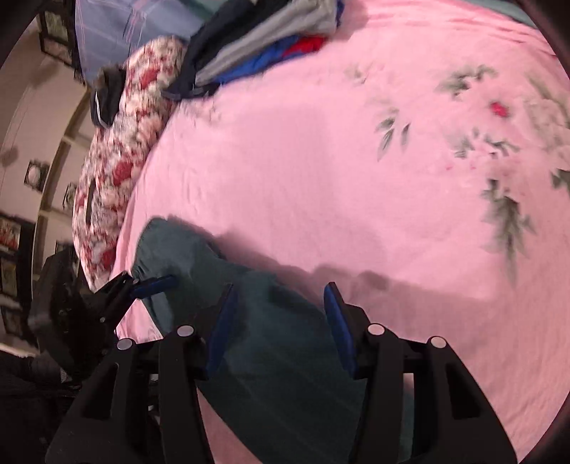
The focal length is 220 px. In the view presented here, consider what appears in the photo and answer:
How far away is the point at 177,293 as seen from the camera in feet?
0.759

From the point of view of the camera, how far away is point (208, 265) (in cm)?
20.7

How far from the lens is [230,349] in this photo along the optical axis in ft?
0.548

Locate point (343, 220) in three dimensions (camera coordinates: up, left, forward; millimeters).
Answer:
(9, -43, 151)

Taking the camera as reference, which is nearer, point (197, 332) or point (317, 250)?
point (197, 332)

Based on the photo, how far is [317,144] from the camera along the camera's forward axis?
0.179m

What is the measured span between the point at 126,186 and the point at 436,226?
0.646 metres

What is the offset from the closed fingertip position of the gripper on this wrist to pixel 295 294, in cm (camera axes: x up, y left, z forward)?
(-0.6, -0.8, 1.8)

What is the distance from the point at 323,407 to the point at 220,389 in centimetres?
10.4

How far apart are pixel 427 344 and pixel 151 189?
0.503m

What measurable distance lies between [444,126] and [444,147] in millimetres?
19

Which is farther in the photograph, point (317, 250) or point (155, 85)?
point (155, 85)

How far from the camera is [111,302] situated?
15.9 centimetres

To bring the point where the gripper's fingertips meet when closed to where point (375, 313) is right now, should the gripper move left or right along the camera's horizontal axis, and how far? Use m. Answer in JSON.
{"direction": "right", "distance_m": 0.058}

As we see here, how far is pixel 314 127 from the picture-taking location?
0.185 m

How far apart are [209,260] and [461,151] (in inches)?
9.28

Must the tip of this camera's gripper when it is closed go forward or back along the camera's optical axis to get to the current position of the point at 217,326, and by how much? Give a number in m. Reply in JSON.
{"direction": "back", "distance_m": 0.047}

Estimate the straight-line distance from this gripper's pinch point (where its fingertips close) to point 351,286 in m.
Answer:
0.045

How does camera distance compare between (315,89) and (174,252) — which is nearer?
(315,89)

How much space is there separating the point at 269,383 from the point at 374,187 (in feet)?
0.546

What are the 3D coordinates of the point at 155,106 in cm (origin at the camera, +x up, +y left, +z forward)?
(33.9, 34.0, 44.3)

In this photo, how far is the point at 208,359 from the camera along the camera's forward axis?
65 mm

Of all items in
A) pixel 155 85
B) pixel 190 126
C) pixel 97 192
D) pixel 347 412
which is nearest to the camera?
pixel 347 412

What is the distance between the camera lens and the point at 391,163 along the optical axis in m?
0.137

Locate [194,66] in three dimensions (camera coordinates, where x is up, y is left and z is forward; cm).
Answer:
(30.3, 16.0, 29.1)

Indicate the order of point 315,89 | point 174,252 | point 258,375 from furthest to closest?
point 174,252 → point 315,89 → point 258,375

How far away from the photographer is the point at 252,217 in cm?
20.5
